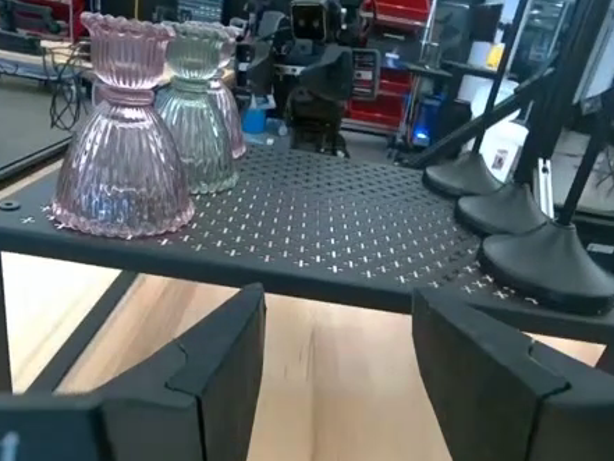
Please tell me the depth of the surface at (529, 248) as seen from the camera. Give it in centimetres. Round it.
~24 cm
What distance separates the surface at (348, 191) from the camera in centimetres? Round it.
~32 cm
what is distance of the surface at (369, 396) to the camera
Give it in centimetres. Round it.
~34 cm
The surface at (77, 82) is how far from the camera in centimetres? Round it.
~199 cm
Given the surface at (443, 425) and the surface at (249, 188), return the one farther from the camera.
the surface at (249, 188)
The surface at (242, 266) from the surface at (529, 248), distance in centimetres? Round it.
~15 cm
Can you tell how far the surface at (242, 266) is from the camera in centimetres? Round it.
~21 cm
